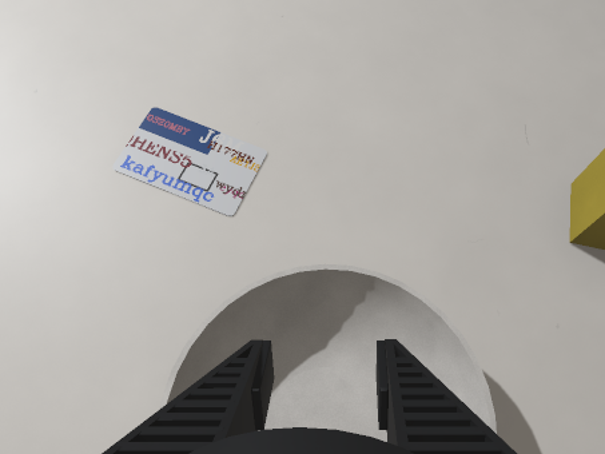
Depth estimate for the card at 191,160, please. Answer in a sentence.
It's roughly 37.3 cm from the lens.
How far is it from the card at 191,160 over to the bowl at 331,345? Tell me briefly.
About 15.3 cm, straight-line.
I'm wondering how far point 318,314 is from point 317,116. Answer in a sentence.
My estimate is 14.7 cm.
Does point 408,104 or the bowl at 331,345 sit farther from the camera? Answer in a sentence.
The more distant is point 408,104.
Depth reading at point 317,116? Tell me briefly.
Depth: 39.0 cm.
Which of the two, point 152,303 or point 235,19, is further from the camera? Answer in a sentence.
Point 235,19 sits farther back.
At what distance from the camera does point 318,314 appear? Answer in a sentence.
The camera is 31.5 cm from point 318,314.
